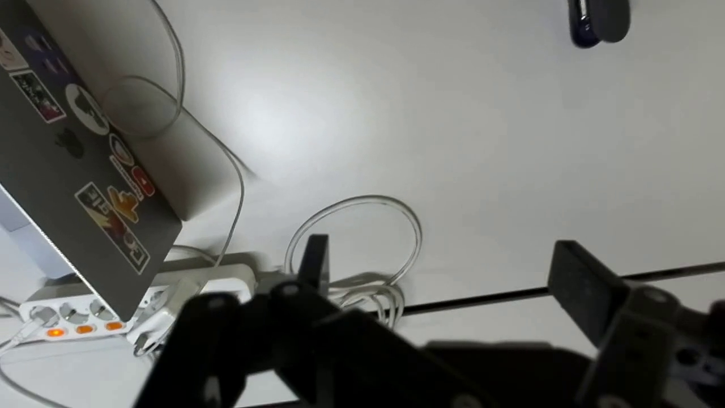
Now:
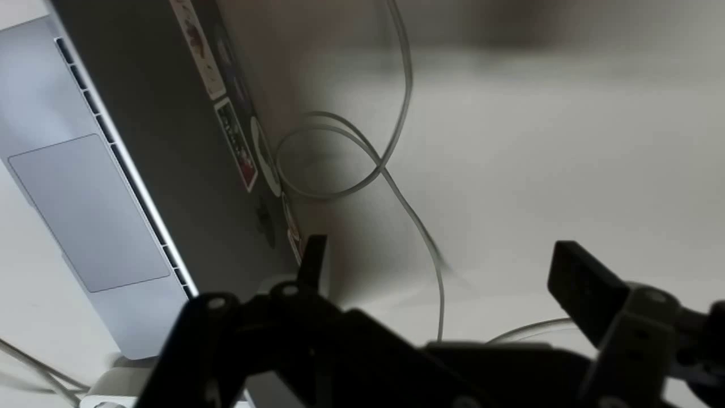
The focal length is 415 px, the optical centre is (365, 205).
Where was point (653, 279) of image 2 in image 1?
[397, 159]
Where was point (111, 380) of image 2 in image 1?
[42, 293]
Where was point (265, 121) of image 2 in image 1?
[92, 87]
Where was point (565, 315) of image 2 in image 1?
[348, 196]
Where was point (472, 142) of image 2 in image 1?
[235, 80]
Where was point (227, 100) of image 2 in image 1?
[30, 71]
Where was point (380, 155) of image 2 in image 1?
[177, 99]
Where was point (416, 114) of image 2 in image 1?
[190, 66]
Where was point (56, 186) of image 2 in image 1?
out of view
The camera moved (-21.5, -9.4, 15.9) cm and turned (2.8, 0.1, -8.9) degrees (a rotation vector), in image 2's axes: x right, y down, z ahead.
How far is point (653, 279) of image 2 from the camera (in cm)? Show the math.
Match in image 1: (397, 159)
Lens distortion: small
With the camera's turn undone = (397, 159) rotated by (-2.8, -0.1, 8.9) degrees = (401, 185)
Parallax in x = 401 - 653 = -252 px
Pixels from centre = 401 - 365 = 36 px
Depth = (focal length * move right - pixels from centre * move ahead) / parallax = (415 * (-21.5) - 36 * 15.9) / (-252) = (-8922.5 - 572.4) / (-252) = -9494.9 / (-252) = 37.7 cm
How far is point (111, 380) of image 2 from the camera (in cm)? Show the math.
Match in image 1: (42, 293)
Lens distortion: small
With the camera's turn undone = (42, 293) rotated by (-2.8, -0.1, 8.9) degrees = (27, 263)
Parallax in y = 263 - 380 = -117 px
Pixels from centre = 263 - 205 = 58 px
Depth = (focal length * move down - pixels from centre * move ahead) / parallax = (415 * (-9.4) - 58 * 15.9) / (-117) = (-3901 - 922.2) / (-117) = -4823.2 / (-117) = 41.2 cm
